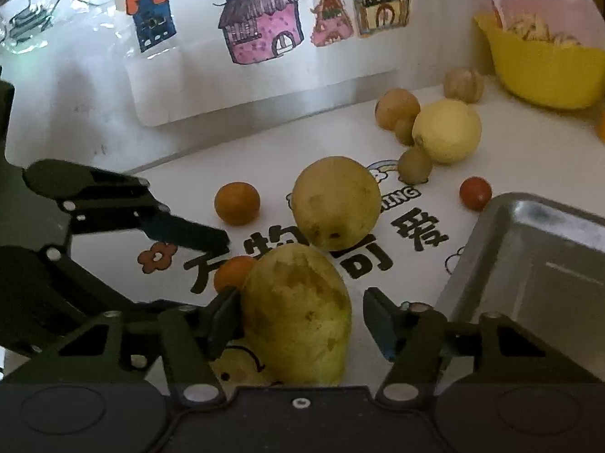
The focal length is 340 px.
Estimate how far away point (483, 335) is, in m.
0.073
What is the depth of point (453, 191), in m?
0.248
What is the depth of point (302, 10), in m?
0.284
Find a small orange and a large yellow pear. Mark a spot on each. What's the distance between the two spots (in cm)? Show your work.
Small orange: pixel (235, 200), depth ≈ 23.6 cm
Large yellow pear: pixel (337, 196), depth ≈ 18.7 cm
Offset in the image plane ≈ 6.5 cm
Depth offset = 23.6 - 18.7 = 4.9 cm
Total distance = √(offset in the image plane² + depth offset²) = √(6.5² + 4.9²) = 8.1 cm
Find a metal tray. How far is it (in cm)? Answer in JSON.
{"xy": [574, 276], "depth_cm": 16.5}
